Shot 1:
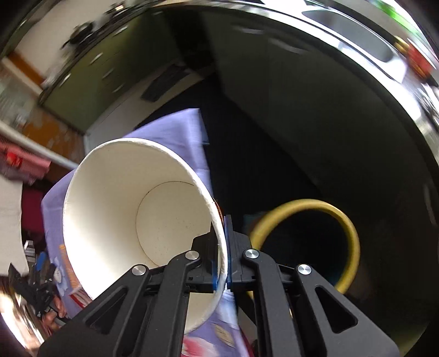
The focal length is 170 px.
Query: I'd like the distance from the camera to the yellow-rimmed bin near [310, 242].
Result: 80.0 cm
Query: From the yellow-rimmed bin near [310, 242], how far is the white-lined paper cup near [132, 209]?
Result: 93.5 cm
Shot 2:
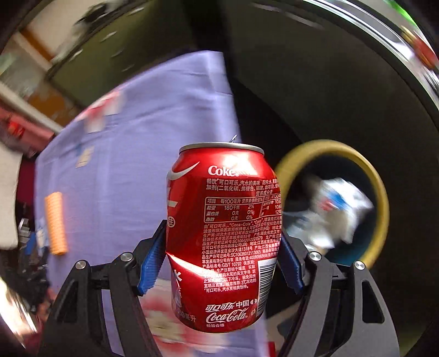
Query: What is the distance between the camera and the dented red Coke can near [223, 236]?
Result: 7.6 cm
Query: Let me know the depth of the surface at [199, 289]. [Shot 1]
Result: 6.4 cm
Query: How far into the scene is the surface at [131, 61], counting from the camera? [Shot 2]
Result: 118.4 cm
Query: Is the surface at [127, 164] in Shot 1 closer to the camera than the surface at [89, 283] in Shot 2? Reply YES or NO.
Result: NO
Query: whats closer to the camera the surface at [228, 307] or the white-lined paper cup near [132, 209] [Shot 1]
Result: the white-lined paper cup near [132, 209]
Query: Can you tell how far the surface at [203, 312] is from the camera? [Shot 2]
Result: 6.5 cm
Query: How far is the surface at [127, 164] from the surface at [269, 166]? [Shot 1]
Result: 90.5 cm
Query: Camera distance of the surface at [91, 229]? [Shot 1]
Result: 13.0 cm
